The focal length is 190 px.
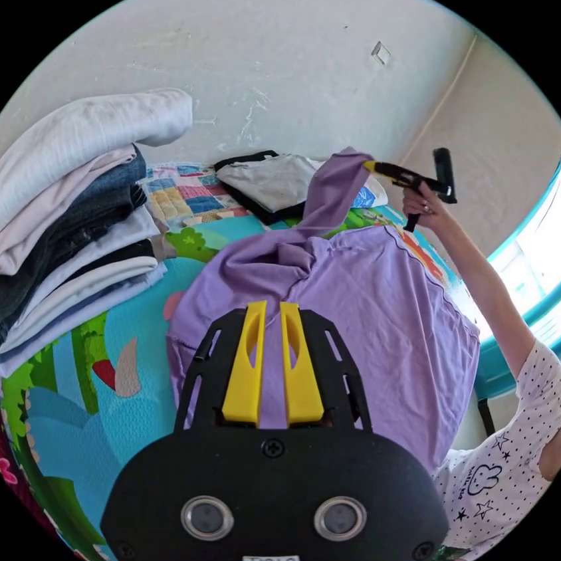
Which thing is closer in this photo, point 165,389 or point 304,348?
point 304,348

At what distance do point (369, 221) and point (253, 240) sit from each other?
497 mm

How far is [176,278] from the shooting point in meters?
0.262

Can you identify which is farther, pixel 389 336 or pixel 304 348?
pixel 389 336

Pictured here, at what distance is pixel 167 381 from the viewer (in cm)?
17.4

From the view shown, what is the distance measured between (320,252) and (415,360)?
0.926ft

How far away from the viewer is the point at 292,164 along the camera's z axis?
0.530m

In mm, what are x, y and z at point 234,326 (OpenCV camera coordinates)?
(-24, 24, 96)

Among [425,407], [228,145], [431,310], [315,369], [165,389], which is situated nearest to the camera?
[315,369]

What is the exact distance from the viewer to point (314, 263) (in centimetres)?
31.6

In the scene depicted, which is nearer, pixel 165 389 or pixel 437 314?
pixel 165 389

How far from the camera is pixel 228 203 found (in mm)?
436

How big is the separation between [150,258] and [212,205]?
265 millimetres

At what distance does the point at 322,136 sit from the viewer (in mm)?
694

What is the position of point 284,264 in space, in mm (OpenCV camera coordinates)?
(7, -27, 307)

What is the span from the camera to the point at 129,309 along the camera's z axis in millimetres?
209

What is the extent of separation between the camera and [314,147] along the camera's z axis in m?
0.730

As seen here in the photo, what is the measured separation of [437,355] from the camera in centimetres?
29.8

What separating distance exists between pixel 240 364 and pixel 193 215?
377 millimetres

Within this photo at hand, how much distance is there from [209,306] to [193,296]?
2.6 centimetres

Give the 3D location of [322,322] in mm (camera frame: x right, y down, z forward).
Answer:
(24, 23, 101)

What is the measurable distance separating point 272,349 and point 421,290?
438 mm

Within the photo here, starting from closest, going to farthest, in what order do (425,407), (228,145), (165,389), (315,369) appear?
(315,369)
(165,389)
(425,407)
(228,145)
